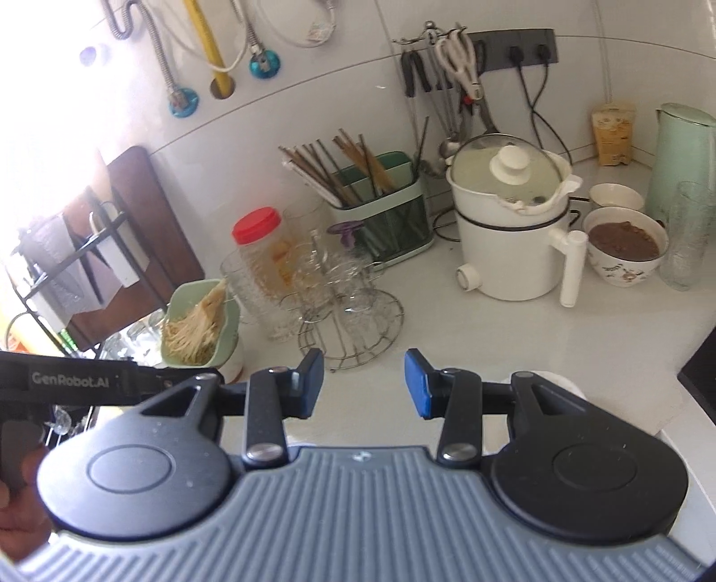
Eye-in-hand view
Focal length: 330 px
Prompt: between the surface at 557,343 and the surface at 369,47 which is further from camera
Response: The surface at 369,47, it's more distant.

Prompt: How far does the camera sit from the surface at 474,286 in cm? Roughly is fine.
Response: Estimated at 46 centimeters.

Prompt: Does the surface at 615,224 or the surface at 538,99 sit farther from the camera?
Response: The surface at 538,99 is farther.

